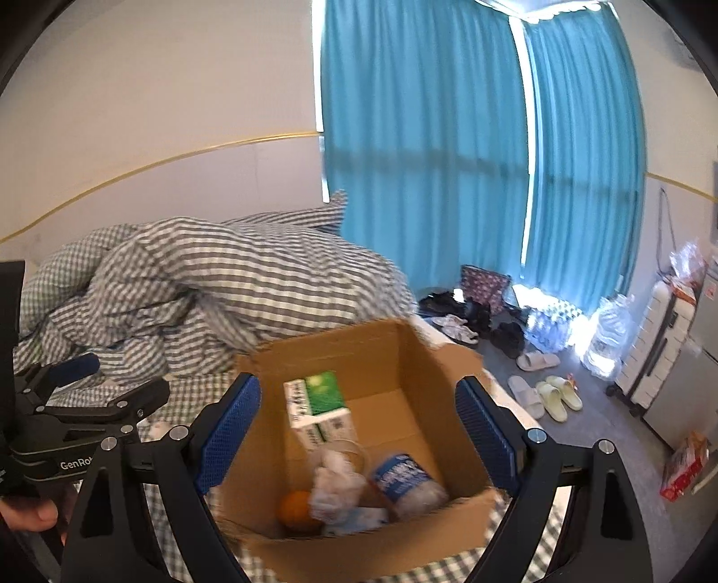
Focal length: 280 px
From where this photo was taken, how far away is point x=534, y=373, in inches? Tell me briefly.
Point x=534, y=373 is at a depth of 48.9 inches.

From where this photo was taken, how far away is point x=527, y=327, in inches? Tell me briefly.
Point x=527, y=327 is at a depth of 59.1 inches.

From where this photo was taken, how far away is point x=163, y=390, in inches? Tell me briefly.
Point x=163, y=390 is at a depth of 5.7 inches.

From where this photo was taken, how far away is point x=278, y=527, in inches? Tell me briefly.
Point x=278, y=527 is at a depth of 9.3 inches.

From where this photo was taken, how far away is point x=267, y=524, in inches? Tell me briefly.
Point x=267, y=524 is at a depth of 8.7 inches.

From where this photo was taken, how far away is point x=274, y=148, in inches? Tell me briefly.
Point x=274, y=148 is at a depth of 45.8 inches.

